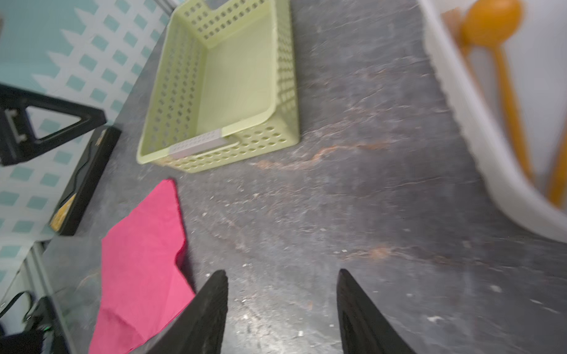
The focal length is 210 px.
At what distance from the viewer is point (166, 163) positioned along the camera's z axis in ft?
0.945

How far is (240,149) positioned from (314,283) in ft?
0.541

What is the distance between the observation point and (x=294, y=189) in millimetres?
249

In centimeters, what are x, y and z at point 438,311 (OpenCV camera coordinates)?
(11.9, 9.7, 16.6)

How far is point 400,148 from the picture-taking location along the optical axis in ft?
0.680

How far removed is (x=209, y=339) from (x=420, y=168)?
20.4 cm

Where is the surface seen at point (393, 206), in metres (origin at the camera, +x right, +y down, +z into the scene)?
(0.103, 0.025, 0.197)

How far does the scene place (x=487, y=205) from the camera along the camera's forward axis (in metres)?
0.167

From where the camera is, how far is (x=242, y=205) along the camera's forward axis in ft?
0.909

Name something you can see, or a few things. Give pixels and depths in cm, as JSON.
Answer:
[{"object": "orange utensils", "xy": [500, 53], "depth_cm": 18.7}]

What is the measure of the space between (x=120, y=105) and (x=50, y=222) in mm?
335

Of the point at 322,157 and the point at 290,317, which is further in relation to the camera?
the point at 322,157

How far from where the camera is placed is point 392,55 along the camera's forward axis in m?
0.239

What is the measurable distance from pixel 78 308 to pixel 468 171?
1.992 feet

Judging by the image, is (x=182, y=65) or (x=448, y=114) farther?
(x=182, y=65)

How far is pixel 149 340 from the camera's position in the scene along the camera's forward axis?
0.942 ft

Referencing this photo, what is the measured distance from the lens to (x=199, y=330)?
2.66 inches
